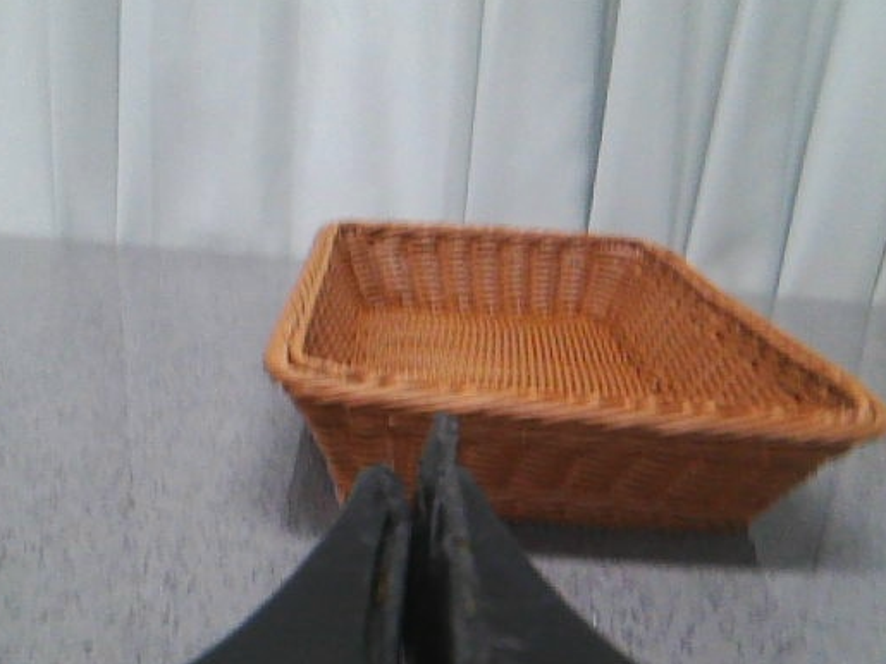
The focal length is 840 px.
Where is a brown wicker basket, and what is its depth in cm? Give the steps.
Position in the image: (594, 436)
Edge pixels: (265, 356), (881, 400)
Size in the image = sqrt((881 - 265)^2 + (400 - 356)^2) = 618 px
Real size ≈ 23.9 cm
Distance = focal length * real size / size in the image = 840 * 23.9 / 618 = 32.5 cm
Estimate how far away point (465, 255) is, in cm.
61.0
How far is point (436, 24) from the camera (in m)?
0.724
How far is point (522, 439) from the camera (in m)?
0.306
